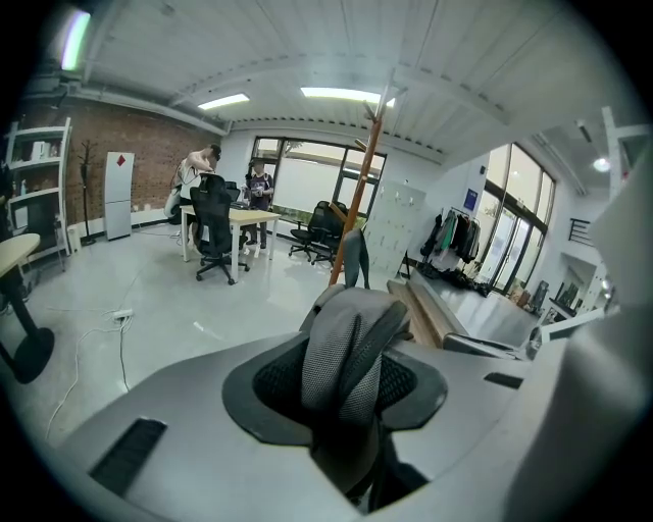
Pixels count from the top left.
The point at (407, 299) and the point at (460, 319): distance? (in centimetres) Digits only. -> 76.0
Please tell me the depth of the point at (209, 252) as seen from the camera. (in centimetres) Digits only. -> 132.8
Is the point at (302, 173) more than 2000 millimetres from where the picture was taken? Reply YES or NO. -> YES
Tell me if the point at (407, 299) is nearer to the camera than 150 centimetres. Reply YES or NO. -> NO
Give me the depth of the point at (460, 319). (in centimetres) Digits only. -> 146.2
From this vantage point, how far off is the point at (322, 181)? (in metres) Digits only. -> 3.343
